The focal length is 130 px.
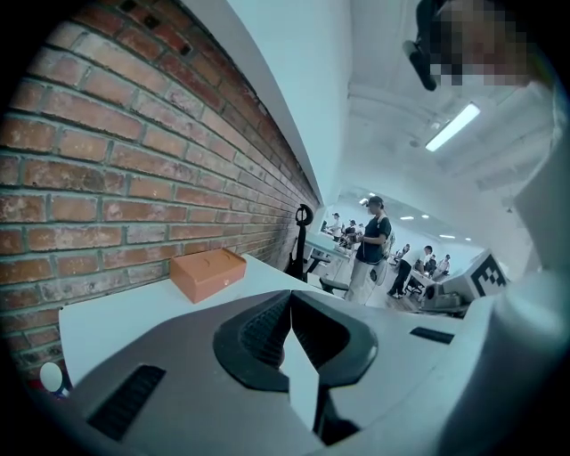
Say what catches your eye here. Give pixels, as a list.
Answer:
- brick wall (134,177)

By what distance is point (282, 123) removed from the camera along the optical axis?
49.9 cm

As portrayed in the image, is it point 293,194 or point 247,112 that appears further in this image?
point 293,194

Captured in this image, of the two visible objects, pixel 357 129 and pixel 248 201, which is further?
pixel 357 129

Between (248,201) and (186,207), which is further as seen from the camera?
(248,201)

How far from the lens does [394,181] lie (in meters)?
2.487

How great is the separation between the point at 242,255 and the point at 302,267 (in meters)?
0.493

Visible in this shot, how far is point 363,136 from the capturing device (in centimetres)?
237.0

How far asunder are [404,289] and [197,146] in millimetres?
4356

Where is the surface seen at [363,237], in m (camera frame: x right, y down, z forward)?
(1.000, 0.144, 1.617)

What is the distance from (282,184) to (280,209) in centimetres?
21.0

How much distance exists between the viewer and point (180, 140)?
25.4 centimetres

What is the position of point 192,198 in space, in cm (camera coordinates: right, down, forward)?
(-29.0, -8.7, 35.8)

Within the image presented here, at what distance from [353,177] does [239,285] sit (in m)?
3.202

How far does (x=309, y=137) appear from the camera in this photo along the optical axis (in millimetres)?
666

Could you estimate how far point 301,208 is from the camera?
1.148 meters

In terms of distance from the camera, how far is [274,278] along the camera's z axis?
24.17 inches

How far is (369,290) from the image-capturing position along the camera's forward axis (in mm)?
1789
